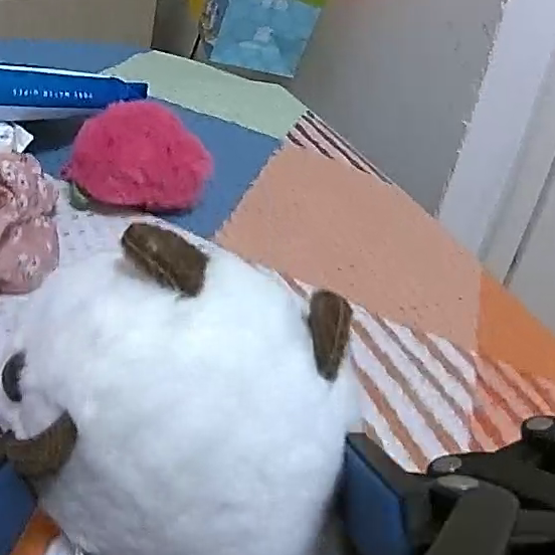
**Question:** Mirror this picture across its vertical midline: is the pink pompom now left or right of centre?
Options: right | left
**Answer:** right

**Question:** Would the pink pompom be right of centre in a horizontally flipped copy of this image?
Options: no | yes
**Answer:** yes

